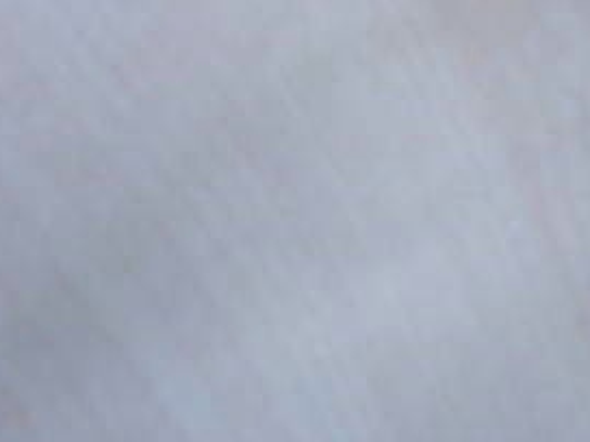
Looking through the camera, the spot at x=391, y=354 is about 0.103 meters away.
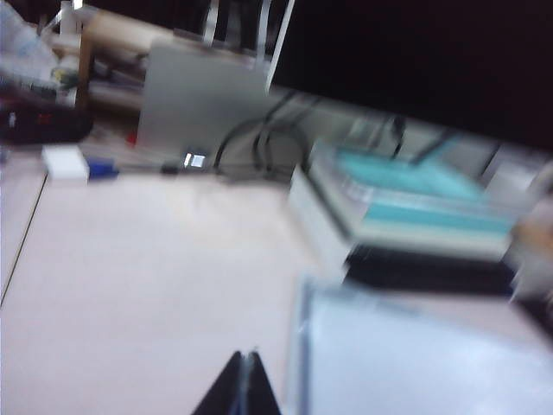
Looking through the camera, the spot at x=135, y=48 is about 0.548 meters away.
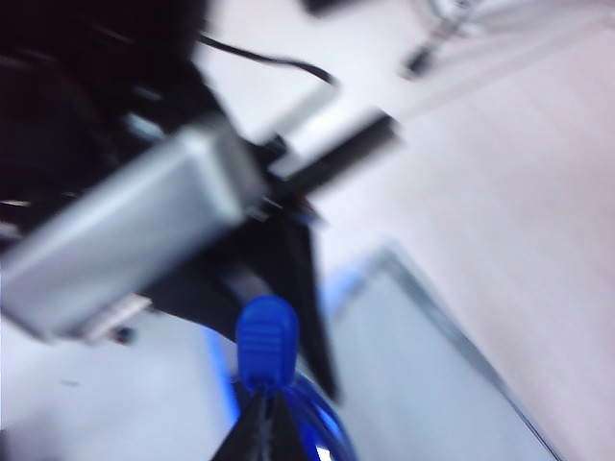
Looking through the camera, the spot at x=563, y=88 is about 0.481 meters away.
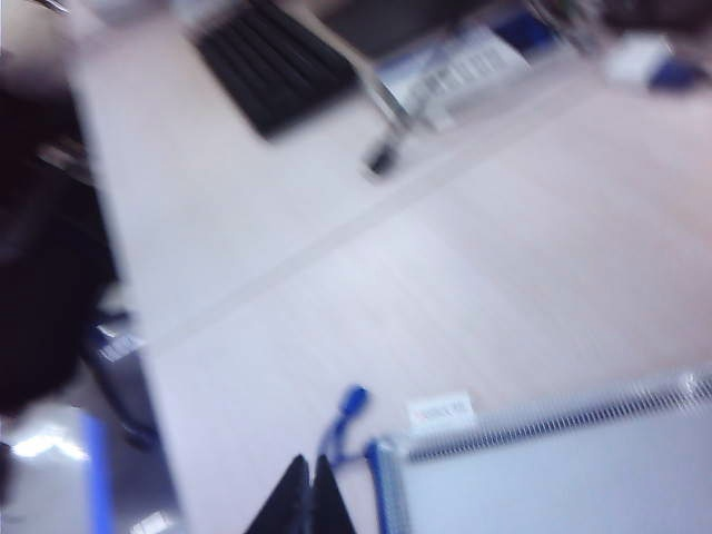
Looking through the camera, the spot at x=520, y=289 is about 0.372 meters away.
